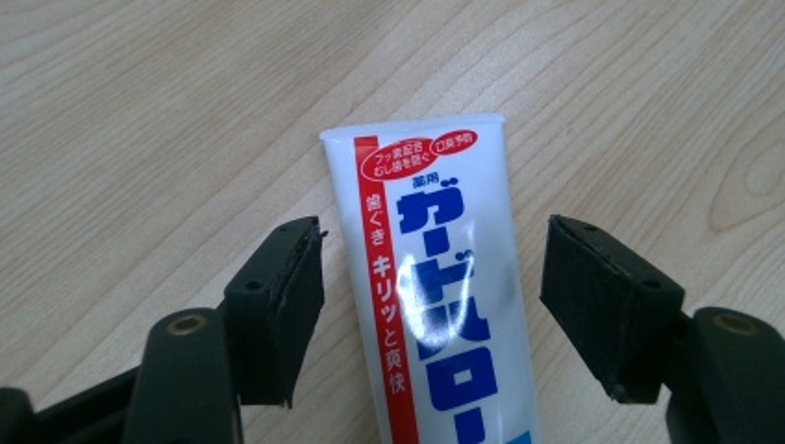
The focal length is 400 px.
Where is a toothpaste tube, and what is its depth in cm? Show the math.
Pixel: (417, 171)
Endpoints: (354, 294), (519, 275)
Apparent size = √((519 − 354)² + (294 − 275)²) = 166 px
Actual size ≈ 4.8 cm
Distance = focal length × actual size / apparent size = 400 × 4.8 / 166 = 11.6 cm
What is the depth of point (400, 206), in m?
0.12
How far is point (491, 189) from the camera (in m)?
0.12
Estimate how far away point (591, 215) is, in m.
0.14
